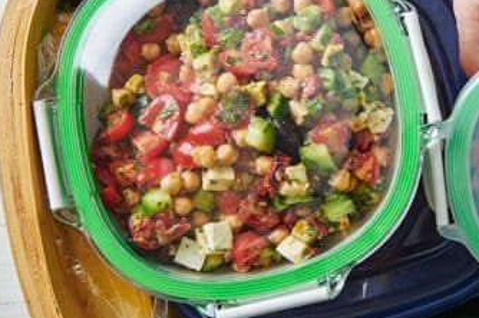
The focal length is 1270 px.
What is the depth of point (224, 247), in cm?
67.7
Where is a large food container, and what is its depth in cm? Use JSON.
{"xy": [416, 241], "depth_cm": 74.2}
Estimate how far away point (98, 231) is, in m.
0.676
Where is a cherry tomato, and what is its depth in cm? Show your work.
Location: (157, 229)
Endpoints: (129, 231), (188, 225)
Apparent size = √((188 − 129)² + (231 − 225)²) = 59 px
True size ≈ 3.2 cm
Depth = focal length × true size ÷ apparent size = 1270 × 3.2 ÷ 59 = 68.9 cm
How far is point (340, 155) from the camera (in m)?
0.677
